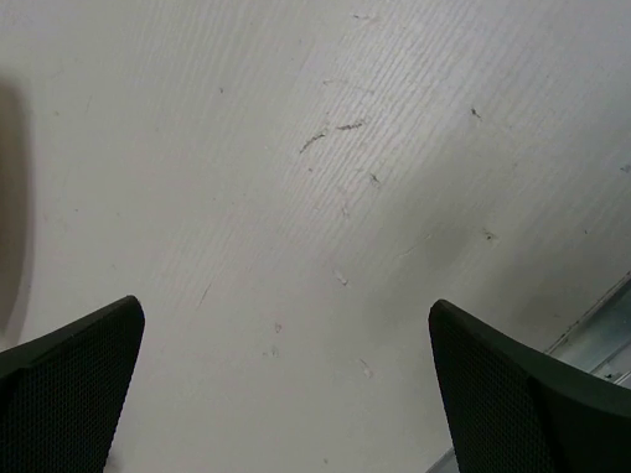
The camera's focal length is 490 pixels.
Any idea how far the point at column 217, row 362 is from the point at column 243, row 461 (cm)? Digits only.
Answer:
6.7
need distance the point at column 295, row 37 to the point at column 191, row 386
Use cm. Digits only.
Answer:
21.6
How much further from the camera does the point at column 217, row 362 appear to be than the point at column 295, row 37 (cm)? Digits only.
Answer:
6.5
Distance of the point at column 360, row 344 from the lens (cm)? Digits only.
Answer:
24.1
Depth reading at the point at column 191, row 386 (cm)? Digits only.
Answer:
30.5
